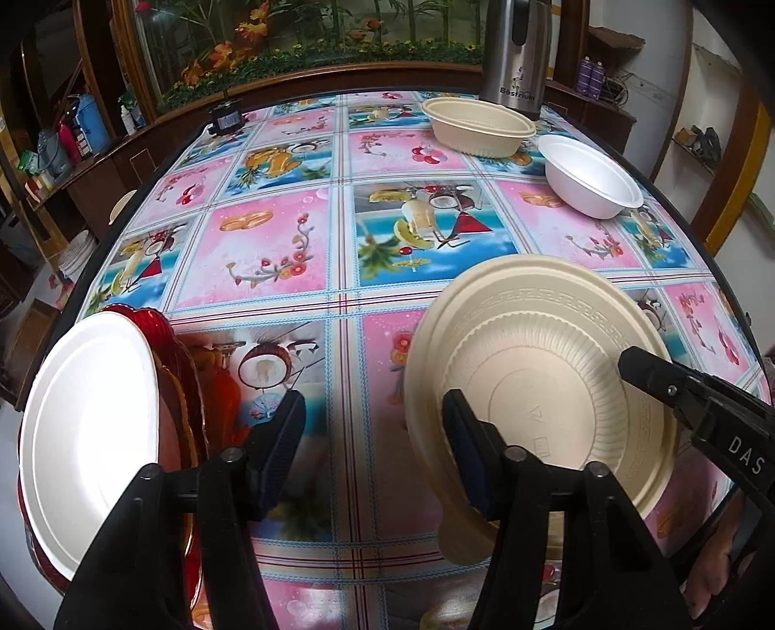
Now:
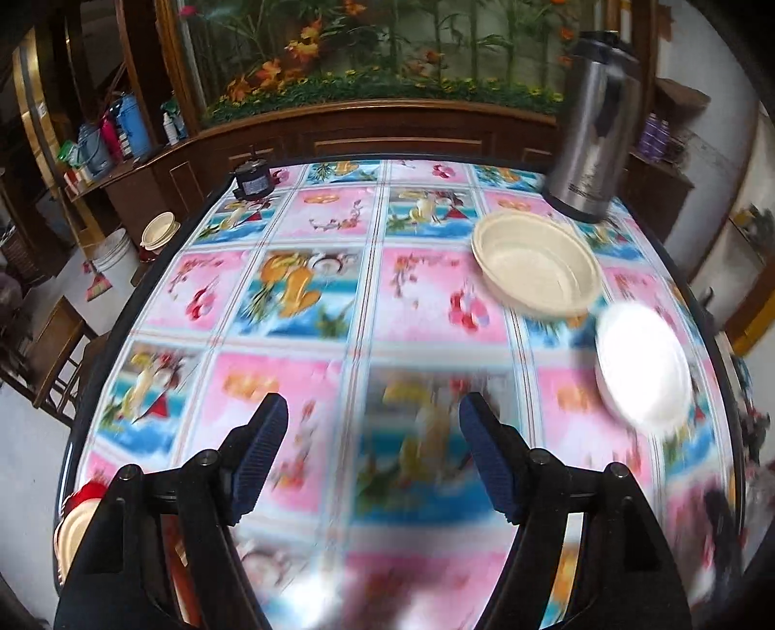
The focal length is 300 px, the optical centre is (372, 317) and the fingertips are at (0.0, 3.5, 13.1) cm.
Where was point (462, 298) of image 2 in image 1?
[422, 149]
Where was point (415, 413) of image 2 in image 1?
[400, 206]
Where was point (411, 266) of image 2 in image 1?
[375, 139]
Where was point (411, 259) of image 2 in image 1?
[374, 136]
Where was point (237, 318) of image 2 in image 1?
[227, 189]
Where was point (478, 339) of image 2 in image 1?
[441, 166]
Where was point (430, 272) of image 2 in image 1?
[392, 140]
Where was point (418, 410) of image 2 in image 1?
[403, 205]
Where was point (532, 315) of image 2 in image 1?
[483, 155]
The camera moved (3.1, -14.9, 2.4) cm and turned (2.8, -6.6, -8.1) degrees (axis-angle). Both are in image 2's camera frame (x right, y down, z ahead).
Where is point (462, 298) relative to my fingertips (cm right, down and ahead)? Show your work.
Match in image 1: (422, 149)
Lens distortion: too large to triangulate
Estimated depth ≈ 28.0 cm
Right of the camera ≈ 8.7 cm
Down from the camera ≈ -1.9 cm
From the fingertips = (right, down, depth) - fingertips = (8.7, -1.9, 28.0) - (0.0, 3.5, 13.1) = (8.7, -5.4, 14.9) cm
Between the fingers? no
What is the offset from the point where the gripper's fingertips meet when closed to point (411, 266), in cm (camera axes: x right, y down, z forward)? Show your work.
Match in image 1: (375, 139)
Lens distortion: too large to triangulate
Estimated depth ≈ 31.0 cm
Right of the camera = (x - centre x) · depth / focal length = (411 - 372) · 31.0 / 300 = 4.0 cm
Down from the camera = (y - centre y) · depth / focal length = (266 - 317) · 31.0 / 300 = -5.3 cm
From the fingertips = (right, down, depth) - fingertips = (4.0, -5.3, 31.0) - (0.0, 3.5, 13.1) = (4.0, -8.8, 17.9) cm
Between the fingers? no
